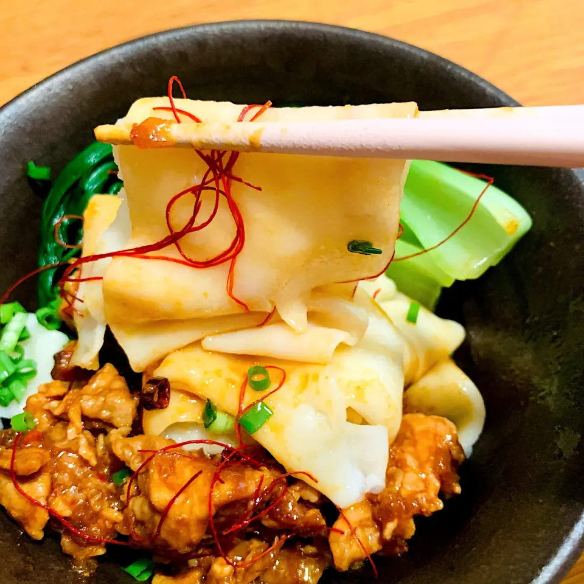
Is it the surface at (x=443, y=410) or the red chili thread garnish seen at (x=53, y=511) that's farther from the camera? the surface at (x=443, y=410)
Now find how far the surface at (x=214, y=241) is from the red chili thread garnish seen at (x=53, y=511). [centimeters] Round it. roughly 7 cm
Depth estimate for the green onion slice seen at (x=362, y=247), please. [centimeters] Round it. roughly 16 cm
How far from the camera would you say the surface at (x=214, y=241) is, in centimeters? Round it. roughly 17 cm
